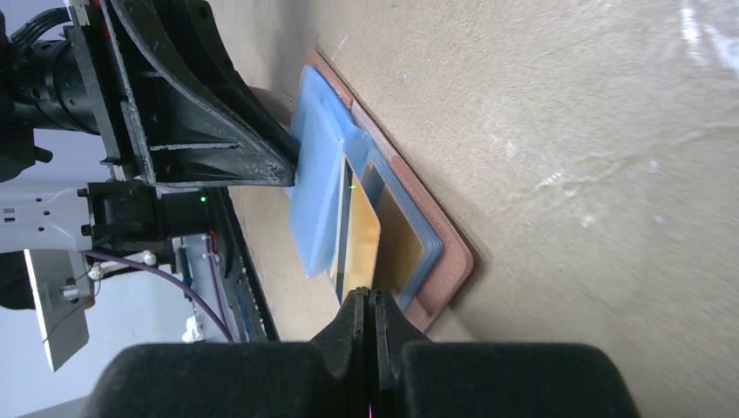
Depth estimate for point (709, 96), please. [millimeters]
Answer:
74 millimeters
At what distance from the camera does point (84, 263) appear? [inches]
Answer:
46.7 inches
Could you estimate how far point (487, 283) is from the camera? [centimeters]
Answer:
13.0 centimeters
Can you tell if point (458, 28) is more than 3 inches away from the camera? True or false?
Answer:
true
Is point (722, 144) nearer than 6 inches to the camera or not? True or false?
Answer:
true
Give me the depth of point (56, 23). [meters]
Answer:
0.206 meters
